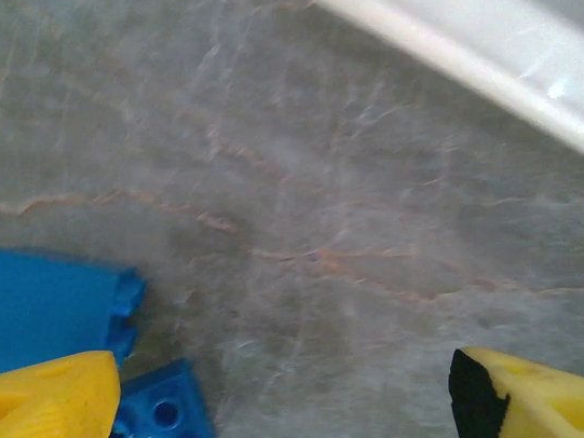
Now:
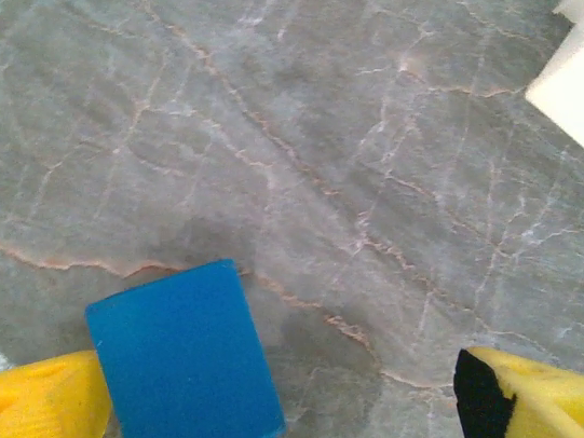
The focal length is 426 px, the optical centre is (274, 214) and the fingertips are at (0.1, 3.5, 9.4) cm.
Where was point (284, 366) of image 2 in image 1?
[165, 261]
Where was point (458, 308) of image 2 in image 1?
[309, 189]
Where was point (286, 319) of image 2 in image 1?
[162, 223]
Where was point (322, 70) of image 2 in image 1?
[154, 13]
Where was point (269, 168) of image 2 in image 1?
[123, 104]
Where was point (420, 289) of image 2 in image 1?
[272, 179]
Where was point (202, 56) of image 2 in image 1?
[47, 22]
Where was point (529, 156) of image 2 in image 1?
[353, 51]
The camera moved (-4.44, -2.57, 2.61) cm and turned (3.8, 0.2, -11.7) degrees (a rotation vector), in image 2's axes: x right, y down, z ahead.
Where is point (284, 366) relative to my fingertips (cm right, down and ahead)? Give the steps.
In image 1: (165, 261)
Lens distortion: small
Corrected for the turn = (165, 261) rotated by (-3.8, -0.2, 11.7) degrees = (152, 266)
Shift in x = 152 − 284 = -132 px
Pixels from centre = 152 − 274 = -122 px
Depth = (focal length × move right − pixels from centre × move ahead) / shift = (426 × (-4.44) − (-122) × 2.61) / (-132) = (-1891.44 − (-318.42)) / (-132) = -1573.02 / (-132) = 11.9 cm
Right of the camera = (x − centre x) × depth / focal length = (284 − 274) × 11.9 / 426 = 0.3 cm
Down from the camera = (y − centre y) × depth / focal length = (366 − 214) × 11.9 / 426 = 4.2 cm
From the fingertips = (right, down, depth) − fingertips = (0.3, 4.2, 11.9) − (0.1, 3.5, 9.4) = (0.2, 0.7, 2.5) cm
Would the fingertips close on that exact spot? no
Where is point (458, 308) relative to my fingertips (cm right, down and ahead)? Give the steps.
In image 1: (309, 189)
Lens distortion: small
Corrected for the turn = (309, 189) rotated by (-3.8, -0.2, 11.7) degrees = (309, 225)
Shift in x = 309 − 458 = -149 px
Pixels from centre = 309 − 274 = 35 px
Depth = (focal length × move right − pixels from centre × move ahead) / shift = (426 × (-4.44) − 35 × 2.61) / (-149) = (-1891.44 − 91.35) / (-149) = -1982.79 / (-149) = 13.3 cm
Right of the camera = (x − centre x) × depth / focal length = (458 − 274) × 13.3 / 426 = 5.7 cm
Down from the camera = (y − centre y) × depth / focal length = (308 − 214) × 13.3 / 426 = 2.9 cm
From the fingertips = (right, down, depth) − fingertips = (5.7, 2.9, 13.3) − (0.1, 3.5, 9.4) = (5.6, -0.6, 3.9) cm
Would the fingertips close on that exact spot? no
